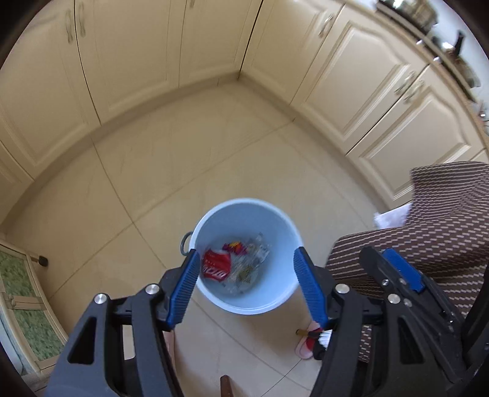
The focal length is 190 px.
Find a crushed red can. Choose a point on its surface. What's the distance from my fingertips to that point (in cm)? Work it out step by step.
Where the fingertips would meet: pixel (245, 253), depth ≈ 13.1 cm
Crushed red can: pixel (215, 268), depth ≈ 54.2 cm
Ahead = object depth - fingertip depth = 54.2 - 13.1 = 41.1 cm
Right of the fingertips ≈ -9.2 cm
Down from the fingertips ≈ 15.8 cm
Total distance = √(ahead² + right² + down²) = √(41.1² + (-9.2)² + 15.8²) = 45.0 cm
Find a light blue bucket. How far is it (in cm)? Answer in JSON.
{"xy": [244, 213], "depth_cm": 45.3}
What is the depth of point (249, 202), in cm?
41.0
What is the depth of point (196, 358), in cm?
43.8
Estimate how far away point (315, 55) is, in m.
0.612
